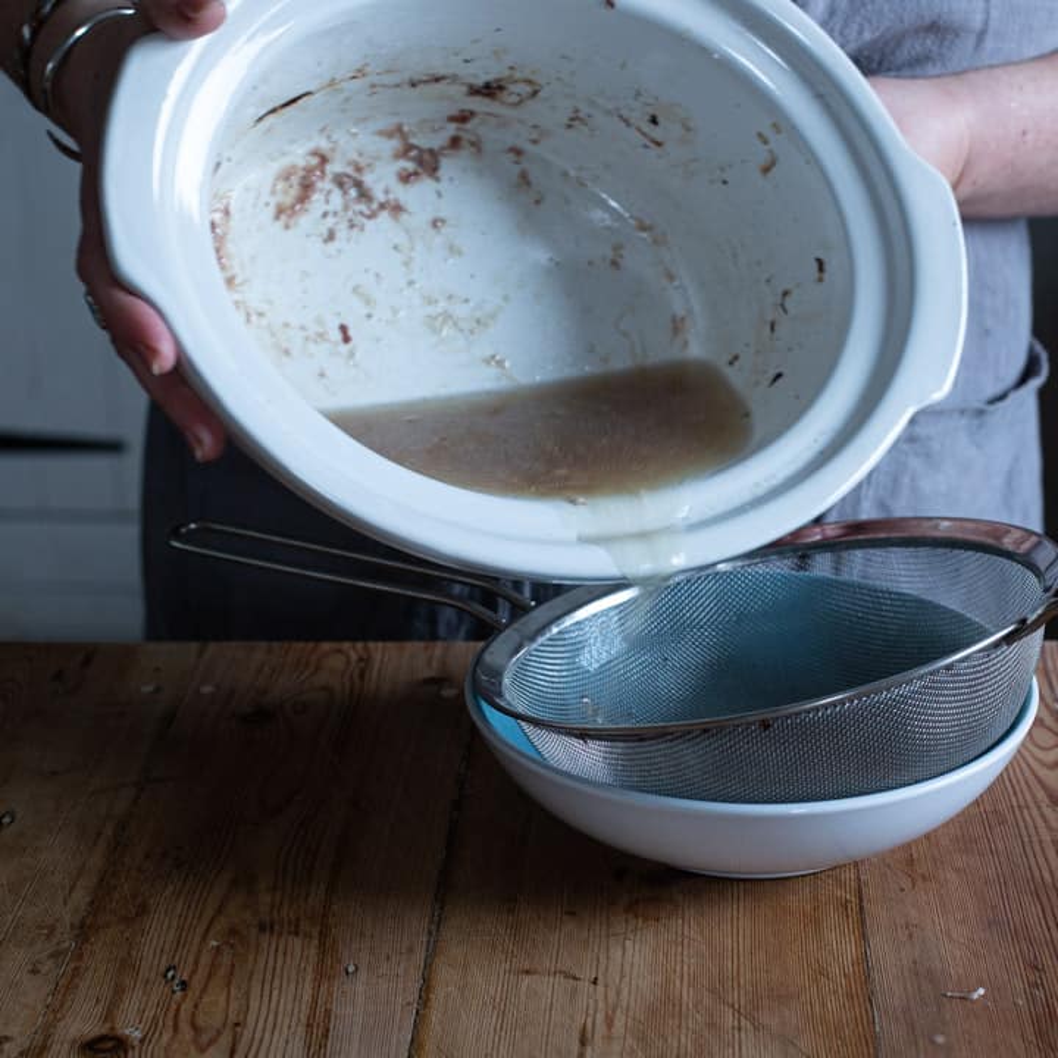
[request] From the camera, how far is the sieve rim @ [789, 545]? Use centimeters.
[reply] About 80.8 cm
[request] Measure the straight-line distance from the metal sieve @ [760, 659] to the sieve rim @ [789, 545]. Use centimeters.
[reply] About 4.2 cm
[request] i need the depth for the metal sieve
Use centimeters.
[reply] About 80.1 cm
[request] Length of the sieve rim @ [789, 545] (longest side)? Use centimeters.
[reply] About 20.2 cm
